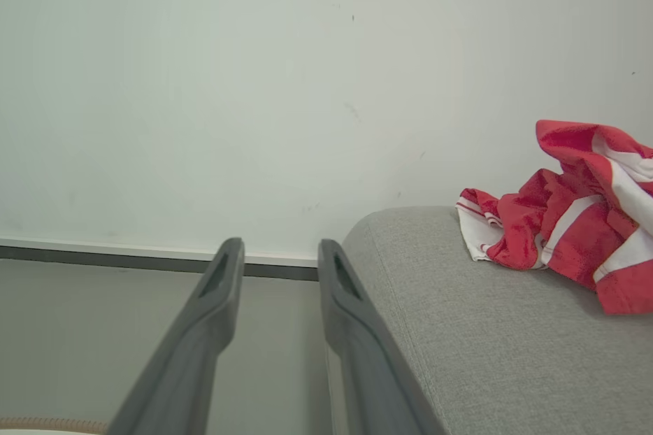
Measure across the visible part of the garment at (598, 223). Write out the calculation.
Actual size ≈ 13.2 cm
Endpoints: (575, 281), (633, 138)
Size in the image = √((633 - 575)² + (281 - 138)²) = 154 px
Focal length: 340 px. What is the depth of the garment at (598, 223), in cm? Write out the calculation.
Depth = focal length · actual size / size in the image = 340 · 13.2 / 154 = 29.1 cm
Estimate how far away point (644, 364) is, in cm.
24.4
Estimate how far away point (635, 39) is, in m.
0.59
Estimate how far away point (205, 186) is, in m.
0.78
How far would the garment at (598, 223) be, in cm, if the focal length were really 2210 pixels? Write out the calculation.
Depth = focal length · actual size / size in the image = 2210 · 13.2 / 154 = 189.4 cm
